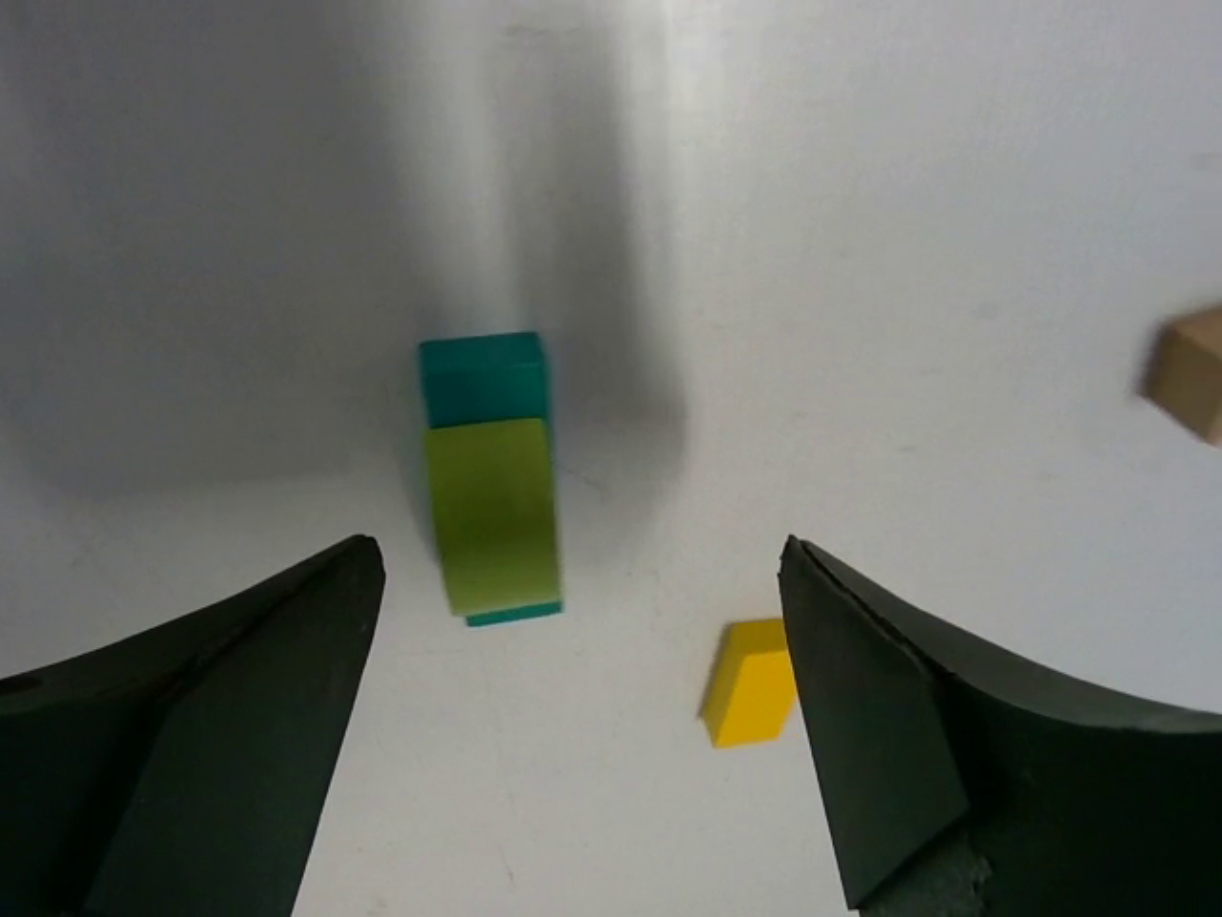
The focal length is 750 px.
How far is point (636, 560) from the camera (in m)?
0.20
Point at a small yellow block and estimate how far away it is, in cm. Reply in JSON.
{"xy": [753, 692], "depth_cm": 23.7}
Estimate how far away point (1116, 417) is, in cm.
20.9
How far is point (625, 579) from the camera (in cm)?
20.9
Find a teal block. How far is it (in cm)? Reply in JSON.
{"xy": [478, 381], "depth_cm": 14.5}
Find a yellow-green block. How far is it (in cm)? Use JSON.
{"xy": [489, 469], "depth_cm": 14.8}
